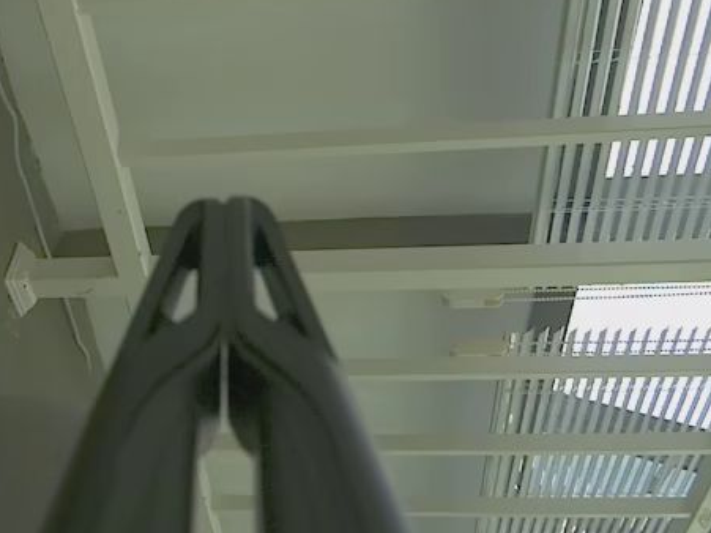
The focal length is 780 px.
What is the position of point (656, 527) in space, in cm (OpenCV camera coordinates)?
(50.7, 44.6, 150.0)

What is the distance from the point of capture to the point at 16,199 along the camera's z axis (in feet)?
3.178

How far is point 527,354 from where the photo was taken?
1.243 metres

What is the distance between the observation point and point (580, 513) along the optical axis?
143.2cm

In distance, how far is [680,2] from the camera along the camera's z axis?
979mm

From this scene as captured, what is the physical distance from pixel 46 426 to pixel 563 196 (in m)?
0.783

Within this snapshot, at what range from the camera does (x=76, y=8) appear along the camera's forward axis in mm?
690

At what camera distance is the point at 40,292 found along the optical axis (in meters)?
0.980

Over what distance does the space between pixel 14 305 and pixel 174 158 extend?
0.323 metres

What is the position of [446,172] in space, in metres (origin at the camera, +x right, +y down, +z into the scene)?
(0.134, -0.145, 1.219)

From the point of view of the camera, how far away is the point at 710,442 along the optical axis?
1.272m

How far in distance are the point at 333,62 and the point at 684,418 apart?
0.788m

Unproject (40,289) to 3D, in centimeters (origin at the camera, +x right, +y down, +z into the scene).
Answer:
(-41.6, 3.4, 97.5)

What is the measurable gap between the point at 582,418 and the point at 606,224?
1.082ft

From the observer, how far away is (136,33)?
0.996 metres

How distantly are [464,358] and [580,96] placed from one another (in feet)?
1.275

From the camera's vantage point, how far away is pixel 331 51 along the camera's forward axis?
105.3 cm
